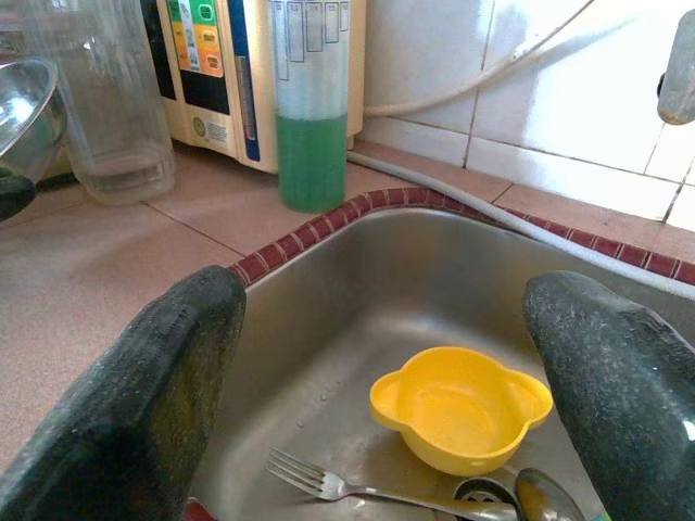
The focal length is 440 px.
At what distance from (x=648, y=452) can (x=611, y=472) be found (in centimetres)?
1.0

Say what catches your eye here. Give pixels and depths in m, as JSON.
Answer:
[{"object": "yellow lobed dish", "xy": [463, 406], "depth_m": 0.378}, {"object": "fork", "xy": [330, 486], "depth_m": 0.339}, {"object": "spoon", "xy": [538, 499], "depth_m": 0.327}]

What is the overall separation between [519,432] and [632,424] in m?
0.304

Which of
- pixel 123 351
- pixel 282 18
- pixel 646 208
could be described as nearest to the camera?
pixel 123 351

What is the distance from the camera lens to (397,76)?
477 millimetres

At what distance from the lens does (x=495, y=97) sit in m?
0.426

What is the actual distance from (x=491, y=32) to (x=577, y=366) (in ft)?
1.343

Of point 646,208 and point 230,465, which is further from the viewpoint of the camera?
point 646,208

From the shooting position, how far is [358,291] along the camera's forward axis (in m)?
0.432

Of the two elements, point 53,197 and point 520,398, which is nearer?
point 520,398

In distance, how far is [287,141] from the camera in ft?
1.160

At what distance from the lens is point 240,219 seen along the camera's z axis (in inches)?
14.68

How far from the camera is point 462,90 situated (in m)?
0.434

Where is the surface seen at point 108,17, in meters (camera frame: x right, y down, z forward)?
(-0.180, -0.179, 0.326)

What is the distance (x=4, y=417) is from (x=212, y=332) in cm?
19.7

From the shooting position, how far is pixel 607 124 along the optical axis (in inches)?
14.97

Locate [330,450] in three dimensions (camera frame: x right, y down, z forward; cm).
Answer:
(-1.4, 16.4, 36.5)

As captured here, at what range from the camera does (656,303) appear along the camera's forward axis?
1.081 feet
